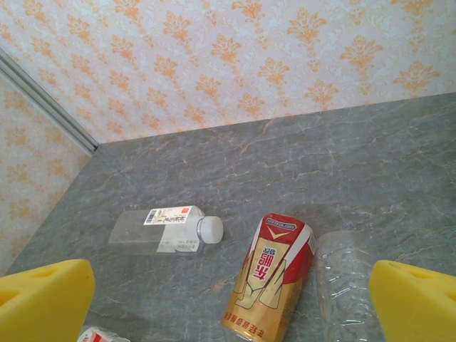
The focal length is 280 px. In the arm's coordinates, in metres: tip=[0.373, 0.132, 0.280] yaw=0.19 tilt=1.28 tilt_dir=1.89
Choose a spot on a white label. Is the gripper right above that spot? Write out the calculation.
White label: at (174, 215)
Where the gripper would land: below the image
Error right in the image ~ -0.190 m
Error up in the image ~ 0.220 m
Image right, in the arm's axes = (cos(yaw), sin(yaw)) = (cos(0.19), sin(0.19)) = (0.982, 0.189)
Image up, in the arm's axes = (-sin(yaw), cos(yaw)) = (-0.189, 0.982)
Move = error right * image right + error up * image up = -0.190 * (0.982, 0.189) + 0.220 * (-0.189, 0.982) = (-0.228, 0.180) m
Goal = tip + move = (0.373, 0.132) + (-0.228, 0.180) = (0.145, 0.312) m
Length of the move = sqrt((-0.228)**2 + 0.180**2) = 0.290 m
Lined up (within 0.02 m)? 0.290 >= 0.02, so no
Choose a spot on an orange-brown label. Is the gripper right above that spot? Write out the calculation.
Orange-brown label: at (268, 286)
Where the gripper would land: below the image
Error right in the image ~ -0.048 m
Error up in the image ~ 0.079 m
Image right, in the arm's axes = (cos(yaw), sin(yaw)) = (cos(0.19), sin(0.19)) = (0.982, 0.189)
Image up, in the arm's axes = (-sin(yaw), cos(yaw)) = (-0.189, 0.982)
Move = error right * image right + error up * image up = -0.048 * (0.982, 0.189) + 0.079 * (-0.189, 0.982) = (-0.062, 0.069) m
Goal = tip + move = (0.373, 0.132) + (-0.062, 0.069) = (0.311, 0.201) m
Length of the move = sqrt((-0.062)**2 + 0.069**2) = 0.093 m
Lined up (within 0.02 m)? 0.093 >= 0.02, so no
